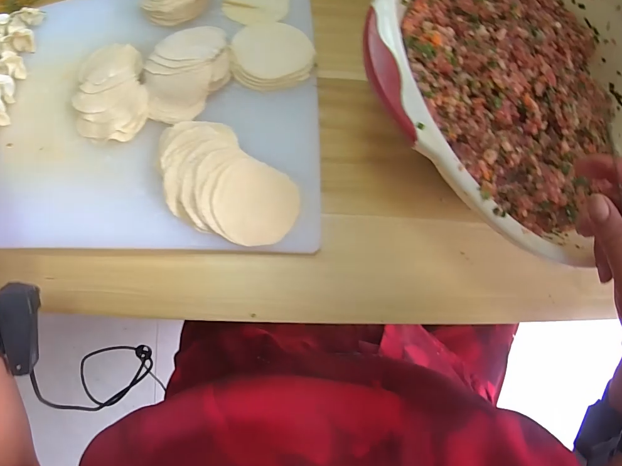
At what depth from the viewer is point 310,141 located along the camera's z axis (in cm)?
32.7

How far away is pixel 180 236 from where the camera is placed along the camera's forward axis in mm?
299

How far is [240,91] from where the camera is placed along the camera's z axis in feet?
1.077

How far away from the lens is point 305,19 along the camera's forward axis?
13.98 inches

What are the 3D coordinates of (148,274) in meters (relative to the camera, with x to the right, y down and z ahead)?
(-0.134, 0.033, 0.300)

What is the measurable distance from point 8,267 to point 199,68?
262mm

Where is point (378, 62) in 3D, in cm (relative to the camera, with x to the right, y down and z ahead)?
(4.8, -11.2, 23.5)

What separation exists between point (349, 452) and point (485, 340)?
40.4 cm

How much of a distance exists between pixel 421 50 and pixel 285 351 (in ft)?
0.973

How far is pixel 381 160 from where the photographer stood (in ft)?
1.121

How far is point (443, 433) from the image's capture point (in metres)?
0.187

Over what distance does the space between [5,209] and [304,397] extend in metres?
0.320

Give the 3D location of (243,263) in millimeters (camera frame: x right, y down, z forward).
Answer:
(-54, 24, 307)

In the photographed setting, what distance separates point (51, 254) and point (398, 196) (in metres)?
0.317

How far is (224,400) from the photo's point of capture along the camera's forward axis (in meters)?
0.191

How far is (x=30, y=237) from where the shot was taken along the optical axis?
285 mm

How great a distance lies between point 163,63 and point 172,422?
0.284 meters

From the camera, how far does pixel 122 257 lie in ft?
0.974

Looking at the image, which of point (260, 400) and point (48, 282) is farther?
point (48, 282)

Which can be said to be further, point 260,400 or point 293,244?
point 293,244
